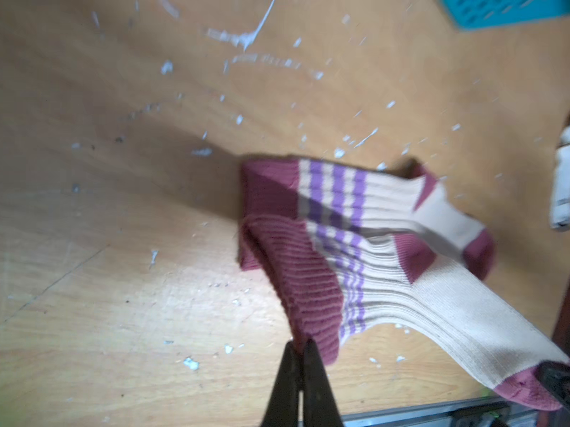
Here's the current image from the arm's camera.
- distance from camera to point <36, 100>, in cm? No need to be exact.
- About 12 centimeters from the camera.
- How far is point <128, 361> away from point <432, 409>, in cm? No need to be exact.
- Around 39 centimeters, point to point.
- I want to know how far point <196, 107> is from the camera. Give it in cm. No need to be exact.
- Close to 15 centimeters.
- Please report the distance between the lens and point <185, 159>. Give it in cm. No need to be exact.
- It's about 15 centimeters away.
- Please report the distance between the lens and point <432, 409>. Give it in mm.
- Point <432, 409> sits about 331 millimeters away.
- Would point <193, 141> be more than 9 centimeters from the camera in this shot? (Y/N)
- Y
